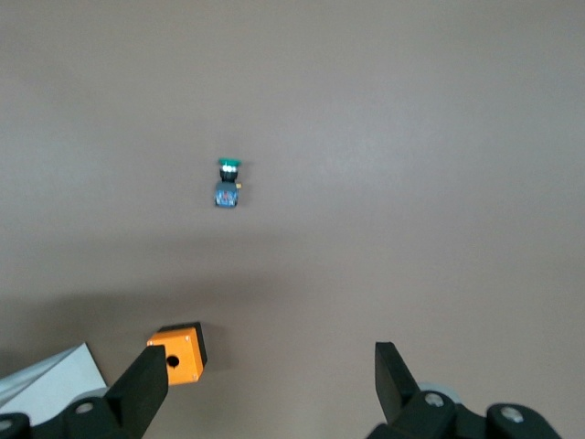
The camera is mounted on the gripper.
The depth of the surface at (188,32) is 58 centimetres.
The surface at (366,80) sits 59 centimetres from the camera.
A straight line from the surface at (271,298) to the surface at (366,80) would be 41 centimetres long.
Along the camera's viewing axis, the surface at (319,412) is 65 centimetres out.
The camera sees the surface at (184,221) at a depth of 61 centimetres.
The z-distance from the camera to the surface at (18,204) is 61 centimetres.
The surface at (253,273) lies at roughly 62 centimetres from the camera.
